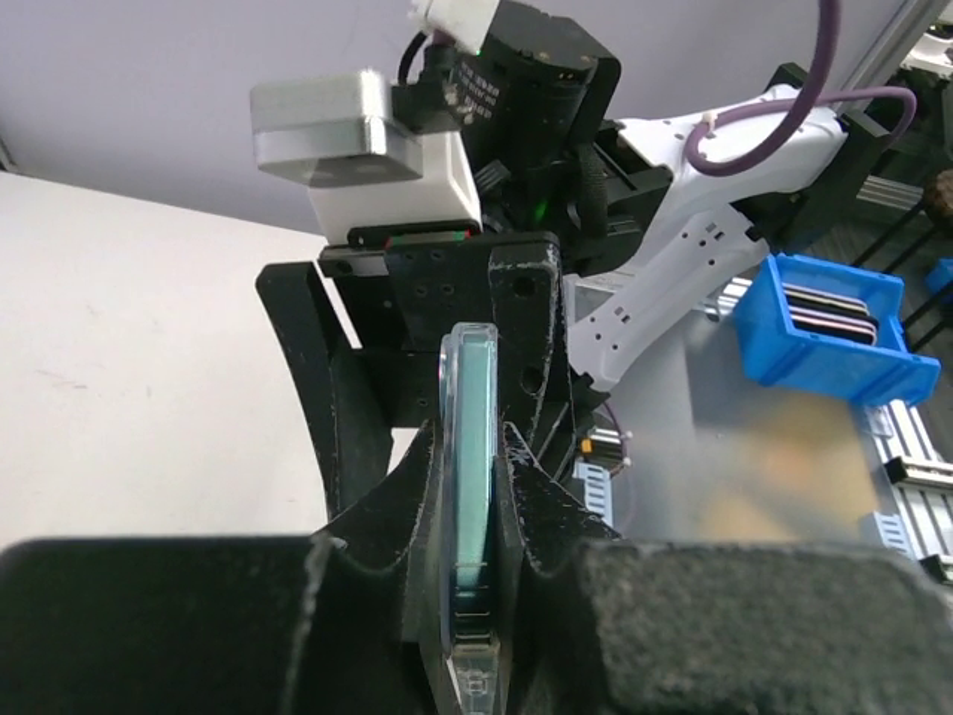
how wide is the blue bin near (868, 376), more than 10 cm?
Yes
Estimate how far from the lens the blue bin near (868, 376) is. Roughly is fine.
Roughly 75 cm.
